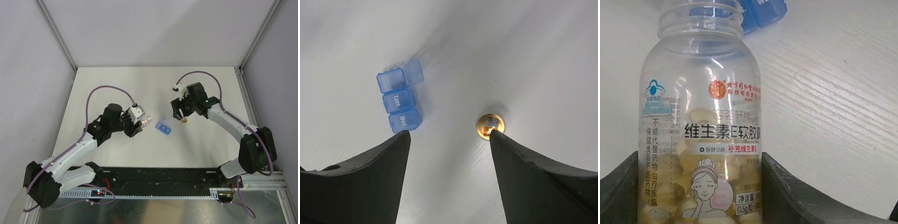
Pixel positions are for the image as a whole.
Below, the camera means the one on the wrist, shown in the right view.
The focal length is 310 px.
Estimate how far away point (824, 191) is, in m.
0.279
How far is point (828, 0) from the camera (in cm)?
29.7
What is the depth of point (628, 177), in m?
0.111
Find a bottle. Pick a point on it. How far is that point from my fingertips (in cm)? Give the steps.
Where the fingertips would meet: at (703, 159), depth ≈ 14.9 cm
Bottle: at (701, 89), depth ≈ 11.0 cm
Forward = object depth - fingertip depth = 11.0 - 14.9 = -3.9 cm
Right of the fingertips ≈ 0.0 cm
Down from the fingertips ≈ -3.0 cm
Distance = √(forward² + right² + down²) = √((-3.9)² + 0.0² + (-3.0)²) = 4.9 cm
